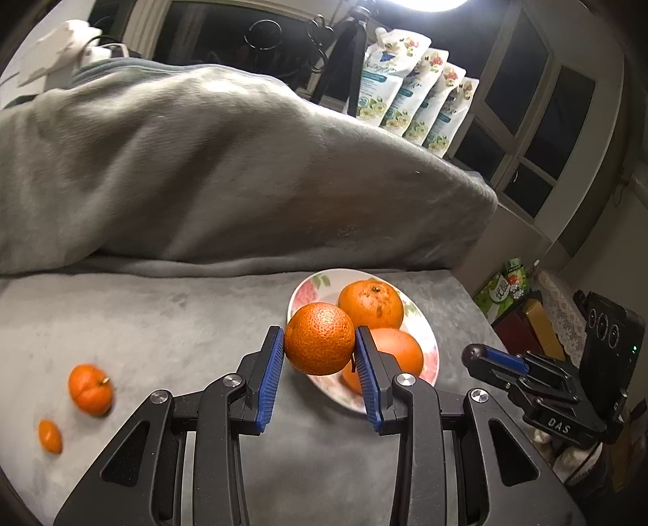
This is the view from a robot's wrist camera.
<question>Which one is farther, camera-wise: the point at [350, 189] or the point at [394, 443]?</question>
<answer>The point at [350, 189] is the more distant one.</answer>
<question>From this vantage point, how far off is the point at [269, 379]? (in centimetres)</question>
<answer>It's about 8.6 cm away.</answer>
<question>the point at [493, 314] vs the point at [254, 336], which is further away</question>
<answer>My answer is the point at [493, 314].</answer>
